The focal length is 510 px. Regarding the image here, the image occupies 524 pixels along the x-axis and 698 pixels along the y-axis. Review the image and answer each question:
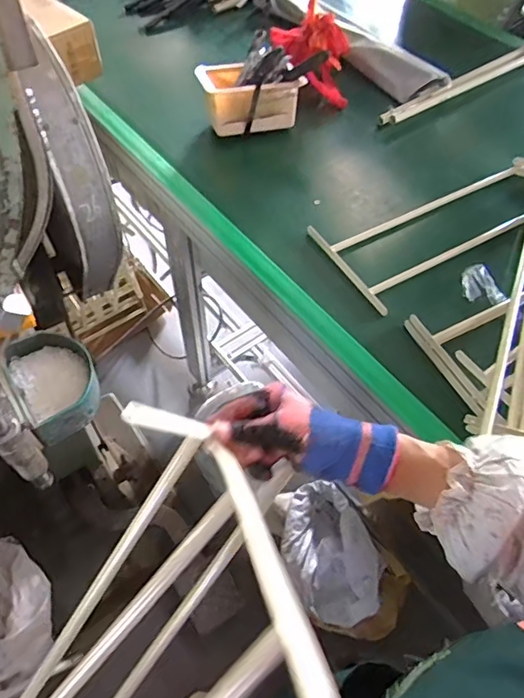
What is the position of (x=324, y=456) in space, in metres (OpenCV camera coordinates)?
(0.052, 0.090, 0.428)

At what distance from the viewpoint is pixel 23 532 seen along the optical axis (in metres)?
1.466

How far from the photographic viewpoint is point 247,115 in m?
1.173

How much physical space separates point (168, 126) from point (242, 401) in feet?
6.937

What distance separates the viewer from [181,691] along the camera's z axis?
127.0 centimetres

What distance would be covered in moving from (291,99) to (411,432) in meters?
0.887

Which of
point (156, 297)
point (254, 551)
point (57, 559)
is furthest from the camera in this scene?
point (156, 297)

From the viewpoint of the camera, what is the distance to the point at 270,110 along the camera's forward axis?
120.6cm

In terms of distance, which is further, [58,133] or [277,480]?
[58,133]

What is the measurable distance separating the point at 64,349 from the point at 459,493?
602 millimetres

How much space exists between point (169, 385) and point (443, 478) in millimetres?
1712

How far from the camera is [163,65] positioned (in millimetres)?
2026

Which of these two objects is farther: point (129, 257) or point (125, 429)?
point (129, 257)

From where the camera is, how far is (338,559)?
1381 mm

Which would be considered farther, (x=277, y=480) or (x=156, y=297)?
(x=156, y=297)

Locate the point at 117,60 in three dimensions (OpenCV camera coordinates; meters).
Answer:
(-0.628, -1.259, 2.233)

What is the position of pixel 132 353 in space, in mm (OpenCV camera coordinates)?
(-513, 19, 2025)

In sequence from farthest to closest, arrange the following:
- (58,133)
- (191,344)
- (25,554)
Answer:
(191,344)
(25,554)
(58,133)

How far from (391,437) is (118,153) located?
1087mm

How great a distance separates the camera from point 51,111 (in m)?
0.729

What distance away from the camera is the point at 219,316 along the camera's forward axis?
1980 mm

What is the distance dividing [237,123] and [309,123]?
0.418 m

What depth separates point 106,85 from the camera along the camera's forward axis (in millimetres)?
2396
